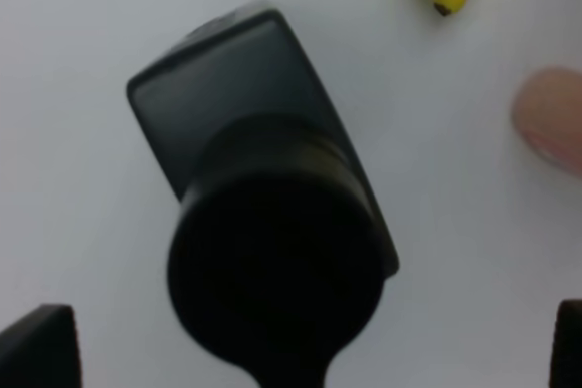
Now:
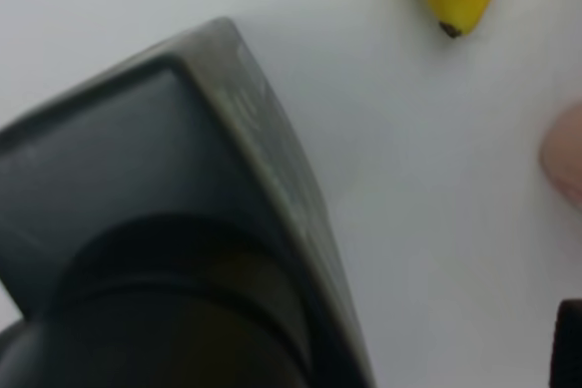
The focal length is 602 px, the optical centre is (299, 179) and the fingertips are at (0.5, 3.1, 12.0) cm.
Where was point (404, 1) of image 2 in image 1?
out of view
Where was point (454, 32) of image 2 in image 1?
[445, 11]
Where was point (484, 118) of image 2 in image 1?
[468, 83]
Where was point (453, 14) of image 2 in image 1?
out of view
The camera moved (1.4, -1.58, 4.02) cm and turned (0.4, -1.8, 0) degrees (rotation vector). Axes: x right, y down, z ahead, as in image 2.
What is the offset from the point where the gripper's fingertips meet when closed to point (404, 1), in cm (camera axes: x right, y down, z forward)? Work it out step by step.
In image 1: out of view, so can't triangulate
Depth ≈ 16.5 cm
Right of the camera = (x - centre x) × depth / focal length = (404 - 299) × 16.5 / 602 = 2.9 cm
Down from the camera = (y - centre y) × depth / focal length = (1 - 179) × 16.5 / 602 = -4.9 cm
From the fingertips = (right, down, depth) - fingertips = (2.9, -4.9, 16.5) - (0.5, 3.1, 12.0) = (2.4, -8.0, 4.5) cm
Would closing now pinch that exact spot? no
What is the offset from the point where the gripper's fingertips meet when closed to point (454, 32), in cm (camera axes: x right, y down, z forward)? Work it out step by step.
In image 1: (445, 11)
Lens distortion: small
With the camera's turn undone = (445, 11) rotated by (-0.4, 1.8, 0) degrees = (465, 14)
Disparity in y = 14 - 32 = -18 px
Pixels from centre = 14 - 179 = -165 px
Depth = (focal length × move down - pixels from centre × move ahead) / disparity = (602 × (-1.58) - (-165) × 4.02) / (-18) = (-951.16 - (-663.3)) / (-18) = -287.86 / (-18) = 16.0 cm
Right of the camera = (x - centre x) × depth / focal length = (454 - 299) × 16.0 / 602 = 4.1 cm
Down from the camera = (y - centre y) × depth / focal length = (32 - 179) × 16.0 / 602 = -3.9 cm
From the fingertips = (right, down, depth) - fingertips = (4.1, -3.9, 16.0) - (0.5, 3.1, 12.0) = (3.6, -7.0, 4.0) cm
Would closing now pinch that exact spot? no
